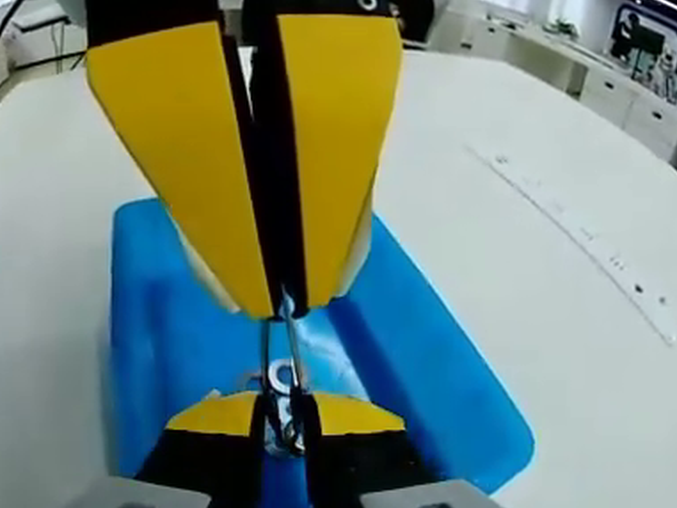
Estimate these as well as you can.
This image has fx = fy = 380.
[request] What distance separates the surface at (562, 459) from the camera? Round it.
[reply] 14 centimetres
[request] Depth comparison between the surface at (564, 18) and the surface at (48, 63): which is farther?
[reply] the surface at (564, 18)
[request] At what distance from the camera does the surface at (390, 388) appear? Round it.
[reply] 16 centimetres
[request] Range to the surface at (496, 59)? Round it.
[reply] 249 centimetres
